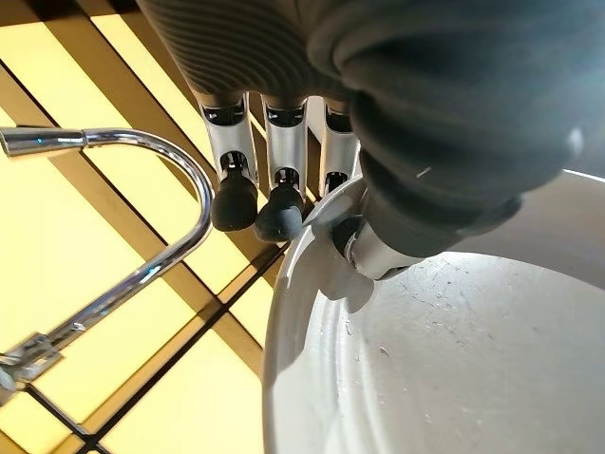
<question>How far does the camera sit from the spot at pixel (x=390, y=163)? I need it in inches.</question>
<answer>roughly 2.5 inches</answer>
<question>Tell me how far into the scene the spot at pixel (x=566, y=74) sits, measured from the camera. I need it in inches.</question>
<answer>roughly 1.7 inches</answer>
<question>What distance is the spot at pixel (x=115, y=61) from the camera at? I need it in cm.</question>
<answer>roughly 62.0 centimetres</answer>
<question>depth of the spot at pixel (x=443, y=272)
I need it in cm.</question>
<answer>roughly 14.4 centimetres</answer>
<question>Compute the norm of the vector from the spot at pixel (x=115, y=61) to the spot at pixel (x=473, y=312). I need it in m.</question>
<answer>roughly 0.757 metres</answer>
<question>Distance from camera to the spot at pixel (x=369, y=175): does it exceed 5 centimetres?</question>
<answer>yes</answer>
